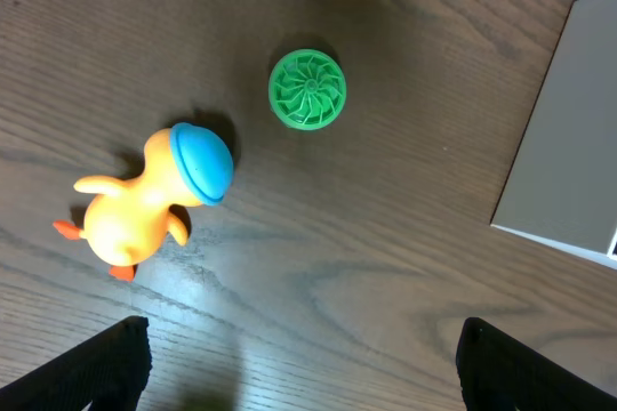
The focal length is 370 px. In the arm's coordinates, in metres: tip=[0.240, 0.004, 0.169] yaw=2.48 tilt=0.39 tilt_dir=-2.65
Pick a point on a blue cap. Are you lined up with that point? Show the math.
Blue cap: pixel (202, 163)
Where the gripper would land: (256, 227)
Error right in the image ≈ -0.034 m
Error up in the image ≈ 0.046 m
Image right, in the arm's axes = (cos(yaw), sin(yaw)) = (cos(2.48), sin(2.48)) = (-0.789, 0.614)
Image up, in the arm's axes = (-sin(yaw), cos(yaw)) = (-0.614, -0.789)
Move = error right · image right + error up · image up = -0.034 · (-0.789, 0.614) + 0.046 · (-0.614, -0.789) = (-0.001, -0.057) m
New position = tip + move = (0.240, 0.004) + (-0.001, -0.057) = (0.239, -0.053) m
Distance to move = √((-0.001)² + (-0.057)²) = 0.057 m
Lined up (within 0.02 m)? 0.057 ≥ 0.02, so no
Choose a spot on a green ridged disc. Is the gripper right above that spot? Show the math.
Green ridged disc: pixel (307, 87)
Where the gripper would land: (256, 227)
Error right in the image ≈ 0.030 m
Error up in the image ≈ 0.096 m
Image right, in the arm's axes = (cos(yaw), sin(yaw)) = (cos(2.48), sin(2.48)) = (-0.789, 0.614)
Image up, in the arm's axes = (-sin(yaw), cos(yaw)) = (-0.614, -0.789)
Move = error right · image right + error up · image up = 0.030 · (-0.789, 0.614) + 0.096 · (-0.614, -0.789) = (-0.083, -0.057) m
New position = tip + move = (0.240, 0.004) + (-0.083, -0.057) = (0.157, -0.053) m
Distance to move = √((-0.083)² + (-0.057)²) = 0.101 m
Lined up (within 0.02 m)? 0.101 ≥ 0.02, so no
